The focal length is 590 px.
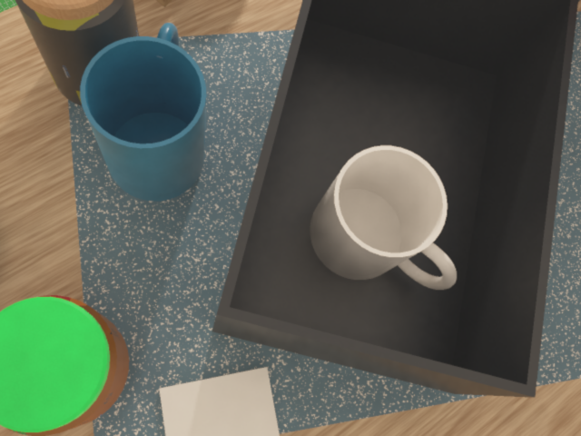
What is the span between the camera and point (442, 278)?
434 millimetres

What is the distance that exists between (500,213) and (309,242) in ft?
0.502

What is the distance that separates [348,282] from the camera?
486mm

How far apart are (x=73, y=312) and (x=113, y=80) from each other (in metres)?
0.168

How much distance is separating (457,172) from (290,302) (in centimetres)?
19.0

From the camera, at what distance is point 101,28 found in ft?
1.283

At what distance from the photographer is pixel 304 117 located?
52.0 cm

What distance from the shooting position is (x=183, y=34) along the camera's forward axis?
528 millimetres

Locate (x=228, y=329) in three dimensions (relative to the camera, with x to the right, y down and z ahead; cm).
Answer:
(-4.3, 7.8, 41.4)

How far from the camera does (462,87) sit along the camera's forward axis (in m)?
0.552

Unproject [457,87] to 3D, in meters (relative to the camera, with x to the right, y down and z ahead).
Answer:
(0.155, -0.120, 0.551)

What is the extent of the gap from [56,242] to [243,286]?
0.493 feet

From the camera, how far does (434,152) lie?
0.530 meters

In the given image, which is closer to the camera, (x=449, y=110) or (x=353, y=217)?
(x=353, y=217)

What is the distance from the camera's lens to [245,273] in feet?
1.560

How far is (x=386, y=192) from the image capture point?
49.3 centimetres

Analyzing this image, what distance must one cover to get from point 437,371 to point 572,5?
0.962ft

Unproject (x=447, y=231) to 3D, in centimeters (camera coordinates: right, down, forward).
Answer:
(13.4, 1.1, 51.1)

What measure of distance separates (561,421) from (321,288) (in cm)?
22.3
